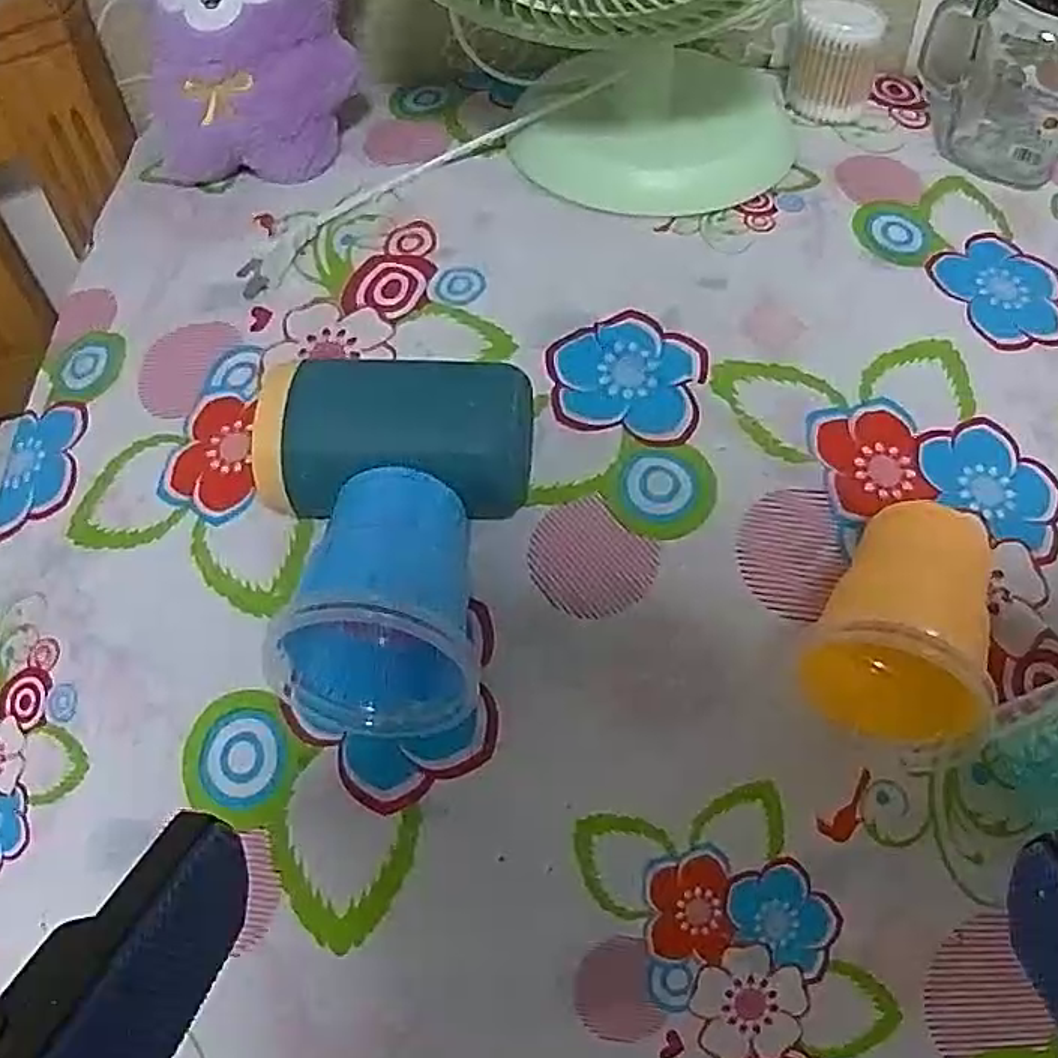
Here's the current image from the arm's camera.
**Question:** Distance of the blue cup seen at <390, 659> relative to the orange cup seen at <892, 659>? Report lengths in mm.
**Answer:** 185 mm

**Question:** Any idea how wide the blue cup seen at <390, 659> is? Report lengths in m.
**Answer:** 0.061 m

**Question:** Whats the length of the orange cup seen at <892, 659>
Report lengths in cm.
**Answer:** 8.9 cm

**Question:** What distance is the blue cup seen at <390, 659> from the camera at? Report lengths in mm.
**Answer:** 341 mm

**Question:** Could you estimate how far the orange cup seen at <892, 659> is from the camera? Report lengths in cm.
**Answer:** 31.4 cm

